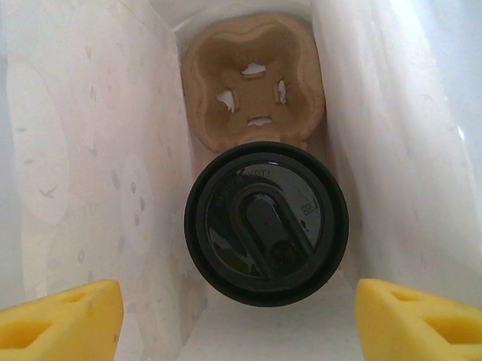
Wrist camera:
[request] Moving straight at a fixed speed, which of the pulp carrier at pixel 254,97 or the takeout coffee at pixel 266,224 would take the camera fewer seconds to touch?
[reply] The takeout coffee.
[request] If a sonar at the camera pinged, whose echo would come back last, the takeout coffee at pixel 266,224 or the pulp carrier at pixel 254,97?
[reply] The pulp carrier.
